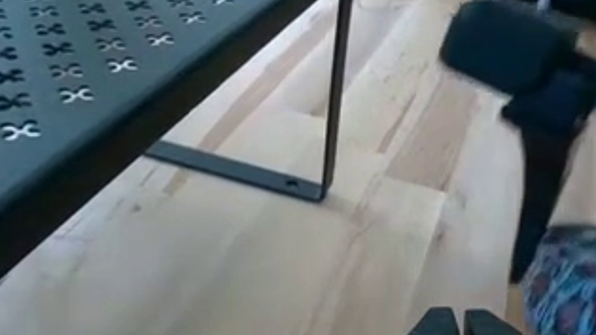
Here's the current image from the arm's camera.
- The spot at (89, 146) is less than 200 mm from camera, true? (Y/N)
- Y
- How far into the scene is the spot at (316, 61), counting from the camera, in mm?
- 481 mm, roughly.
- distance camera the spot at (16, 252)
Measure in mm.
- Roughly 112 mm.
- Do you think the spot at (91, 36) or the spot at (466, 139) is closer to the camera?
- It looks like the spot at (91, 36) is nearer.
- What's the depth of the spot at (222, 326) in this frame, in mm?
- Roughly 260 mm.
- Estimate the camera's range to the spot at (451, 197). Measure in mm.
- 345 mm.
- Report the point-to-point distance between the spot at (16, 252) and the spot at (451, 197). Measure in mm.
- Around 269 mm.
